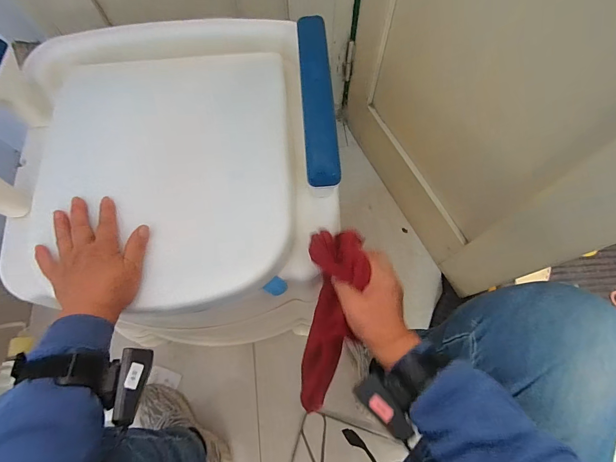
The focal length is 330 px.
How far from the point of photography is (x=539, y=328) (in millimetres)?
365

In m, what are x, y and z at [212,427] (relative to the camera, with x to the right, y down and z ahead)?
(-0.214, 0.441, 0.735)

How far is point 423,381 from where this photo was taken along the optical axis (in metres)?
0.338

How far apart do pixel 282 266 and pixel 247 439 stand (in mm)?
510

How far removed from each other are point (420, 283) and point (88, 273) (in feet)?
2.273

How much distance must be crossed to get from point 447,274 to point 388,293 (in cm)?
49.4

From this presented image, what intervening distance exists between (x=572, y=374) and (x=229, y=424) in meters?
0.666

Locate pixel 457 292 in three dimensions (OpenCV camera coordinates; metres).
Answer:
(0.360, 0.148, 0.790)

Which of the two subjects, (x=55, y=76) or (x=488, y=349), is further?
(x=55, y=76)

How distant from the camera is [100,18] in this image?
607 mm

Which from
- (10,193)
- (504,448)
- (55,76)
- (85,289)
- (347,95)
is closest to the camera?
(504,448)

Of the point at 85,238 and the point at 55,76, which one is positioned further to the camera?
the point at 55,76

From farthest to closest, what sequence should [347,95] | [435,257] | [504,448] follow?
[347,95]
[435,257]
[504,448]

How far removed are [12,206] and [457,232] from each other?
0.766 metres

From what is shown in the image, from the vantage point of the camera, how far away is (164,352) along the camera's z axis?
0.761m

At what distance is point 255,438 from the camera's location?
2.368 ft

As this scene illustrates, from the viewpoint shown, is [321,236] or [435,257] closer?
[321,236]

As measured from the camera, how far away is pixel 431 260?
0.830 metres

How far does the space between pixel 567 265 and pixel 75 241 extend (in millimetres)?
1038

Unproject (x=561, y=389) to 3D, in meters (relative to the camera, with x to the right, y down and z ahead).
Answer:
(0.262, 0.163, 0.338)

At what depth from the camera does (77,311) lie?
0.348m

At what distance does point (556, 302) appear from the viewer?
365mm

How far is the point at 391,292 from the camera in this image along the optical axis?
0.377 metres
